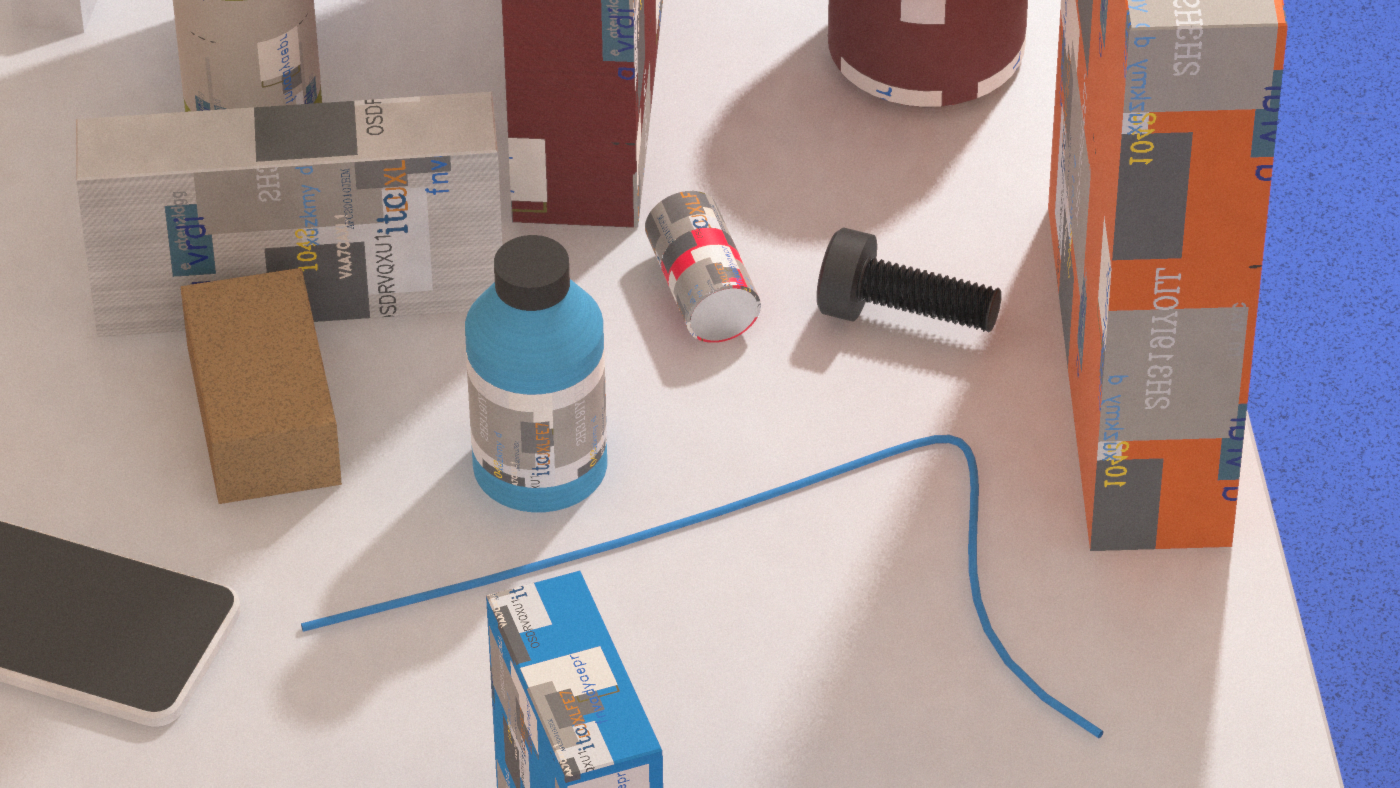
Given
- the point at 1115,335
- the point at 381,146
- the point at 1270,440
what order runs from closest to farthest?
1. the point at 1115,335
2. the point at 381,146
3. the point at 1270,440

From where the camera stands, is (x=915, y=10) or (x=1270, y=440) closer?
(x=915, y=10)

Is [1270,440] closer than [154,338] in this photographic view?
No

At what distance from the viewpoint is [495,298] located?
1.964 metres

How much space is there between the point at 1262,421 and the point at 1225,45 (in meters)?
1.097

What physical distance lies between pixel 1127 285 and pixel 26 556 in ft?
1.514

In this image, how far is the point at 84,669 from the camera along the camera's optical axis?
1.952 metres

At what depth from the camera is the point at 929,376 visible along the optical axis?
6.802ft

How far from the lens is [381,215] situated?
2.055m

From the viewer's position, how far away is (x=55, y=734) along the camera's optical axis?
6.363ft

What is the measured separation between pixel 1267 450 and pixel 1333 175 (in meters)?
0.240

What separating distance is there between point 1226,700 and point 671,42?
17.66 inches

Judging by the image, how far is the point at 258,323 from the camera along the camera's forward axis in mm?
2044

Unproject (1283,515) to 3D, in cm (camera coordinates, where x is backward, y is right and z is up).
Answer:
(-283.2, 33.6, -7.0)

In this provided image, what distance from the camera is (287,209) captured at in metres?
2.048

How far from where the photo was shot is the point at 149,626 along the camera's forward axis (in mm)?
1968

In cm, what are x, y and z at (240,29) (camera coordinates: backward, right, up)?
(-207.9, -19.4, 15.4)
